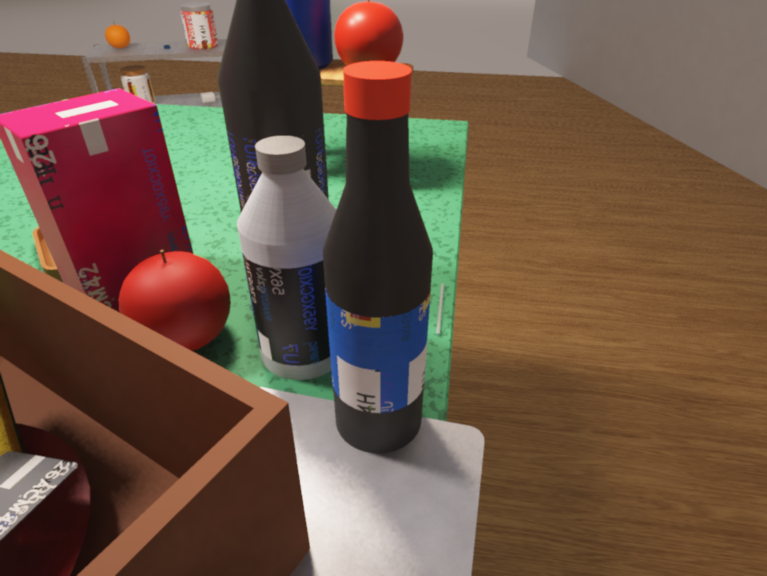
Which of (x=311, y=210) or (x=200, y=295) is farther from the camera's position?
(x=200, y=295)

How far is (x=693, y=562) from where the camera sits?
1.153 meters

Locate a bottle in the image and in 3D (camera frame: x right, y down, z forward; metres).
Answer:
(288,261), at (-0.061, -0.017, 0.337)

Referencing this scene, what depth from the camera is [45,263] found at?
0.498m

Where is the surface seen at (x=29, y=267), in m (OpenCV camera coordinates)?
(-0.204, -0.012, 0.305)

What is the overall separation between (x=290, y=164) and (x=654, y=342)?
1704 mm

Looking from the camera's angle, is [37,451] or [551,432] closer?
[37,451]

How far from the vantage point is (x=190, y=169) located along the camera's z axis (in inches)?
27.83

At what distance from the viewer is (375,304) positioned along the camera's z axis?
0.894 feet

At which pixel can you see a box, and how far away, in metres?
(97,186), 0.403 metres

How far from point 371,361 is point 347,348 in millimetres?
15

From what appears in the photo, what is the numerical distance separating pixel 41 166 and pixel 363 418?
0.928 feet

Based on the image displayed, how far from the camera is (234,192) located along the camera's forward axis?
65.2 cm

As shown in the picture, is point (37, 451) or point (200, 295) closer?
point (37, 451)

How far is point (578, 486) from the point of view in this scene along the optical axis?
1.298m

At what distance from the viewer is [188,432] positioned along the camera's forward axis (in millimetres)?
278

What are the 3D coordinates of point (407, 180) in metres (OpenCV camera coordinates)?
(0.012, -0.052, 0.258)

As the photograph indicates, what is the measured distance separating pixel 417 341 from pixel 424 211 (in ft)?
1.103

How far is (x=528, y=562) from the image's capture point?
3.778 ft
